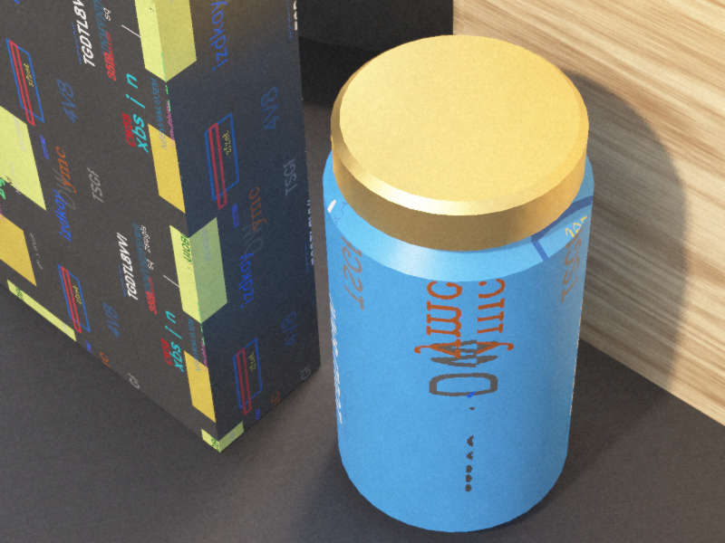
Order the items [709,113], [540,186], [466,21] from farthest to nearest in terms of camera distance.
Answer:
[466,21], [709,113], [540,186]

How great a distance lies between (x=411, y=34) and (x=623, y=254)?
5.25 inches

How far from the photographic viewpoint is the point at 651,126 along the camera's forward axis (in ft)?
1.41

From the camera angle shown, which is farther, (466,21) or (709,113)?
(466,21)

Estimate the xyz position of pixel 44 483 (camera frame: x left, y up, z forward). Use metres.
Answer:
(0.083, -0.056, 0.475)

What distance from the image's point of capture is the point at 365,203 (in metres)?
0.38

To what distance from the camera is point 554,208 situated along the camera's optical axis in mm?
380

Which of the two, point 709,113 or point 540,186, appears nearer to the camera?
point 540,186

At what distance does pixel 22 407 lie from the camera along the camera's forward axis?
49.1 centimetres

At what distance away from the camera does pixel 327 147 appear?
21.83 inches

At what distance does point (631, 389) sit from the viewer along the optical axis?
1.608 ft

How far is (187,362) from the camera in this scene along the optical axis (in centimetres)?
45.9

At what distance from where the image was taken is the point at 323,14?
1.839 ft

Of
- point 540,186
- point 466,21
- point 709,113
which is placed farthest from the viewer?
point 466,21

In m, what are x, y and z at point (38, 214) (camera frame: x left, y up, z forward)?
(0.084, 0.015, 0.470)

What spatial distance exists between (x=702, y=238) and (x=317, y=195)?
0.460 feet

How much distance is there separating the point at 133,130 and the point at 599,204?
126mm

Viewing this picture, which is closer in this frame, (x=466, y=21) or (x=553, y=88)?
(x=553, y=88)

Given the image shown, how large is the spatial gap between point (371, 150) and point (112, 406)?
5.69 inches

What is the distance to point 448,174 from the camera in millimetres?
375

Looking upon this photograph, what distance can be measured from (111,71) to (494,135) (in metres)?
0.09

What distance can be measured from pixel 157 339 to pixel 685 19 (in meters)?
0.16

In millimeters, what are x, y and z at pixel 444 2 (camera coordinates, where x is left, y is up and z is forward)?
(-25, 81, 542)
